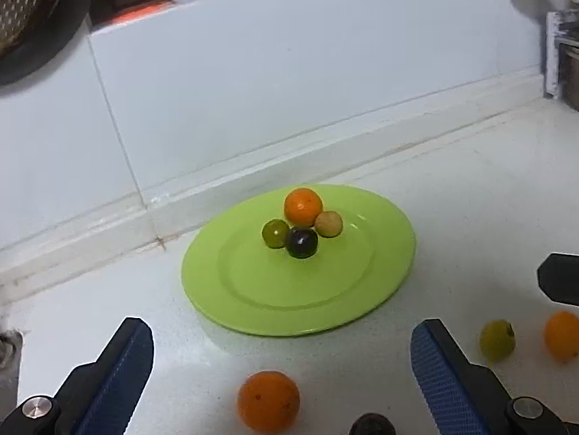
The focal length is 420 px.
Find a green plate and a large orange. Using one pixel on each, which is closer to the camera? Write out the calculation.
Green plate: pixel (358, 291), depth ≈ 32.6 cm
Large orange: pixel (268, 401), depth ≈ 23.5 cm
Compare the depths: 23.5 < 32.6
Closer: large orange
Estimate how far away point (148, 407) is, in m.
0.276
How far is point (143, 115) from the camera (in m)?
0.413
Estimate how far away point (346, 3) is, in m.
0.446
